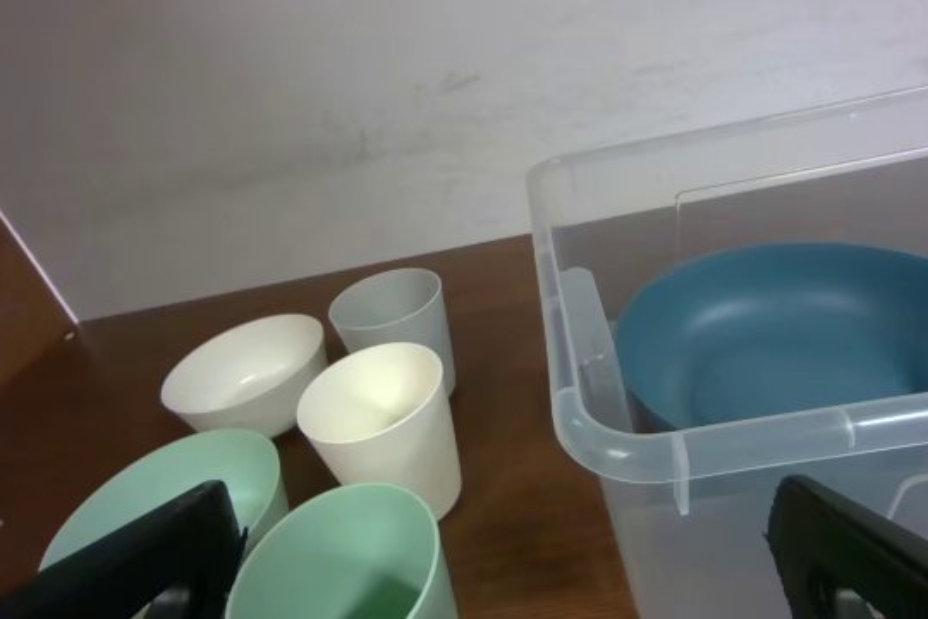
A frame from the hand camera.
The blue bowl near column 789, row 327 or the white bowl near column 236, row 386: which one is nearer the fingertips? Format: JSON
Answer:
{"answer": "blue bowl"}
Report the distance the teal cup near column 346, row 564 lies ahead of the fingertips along the gripper's heading. Measure in centimetres. Format: JSON
Answer:
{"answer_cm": 9.4}
Q: lateral offset of the teal cup near column 346, row 564 from the end effector's fingertips. Measure in centimetres. Format: JSON Positive means right.
Answer:
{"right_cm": -7.0}
From the wrist camera's point of view, how high or low is the teal cup near column 346, row 564 relative to the gripper's aim? Measure in centimetres. Format: JSON Count up as positive.
Answer:
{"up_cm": -12.9}
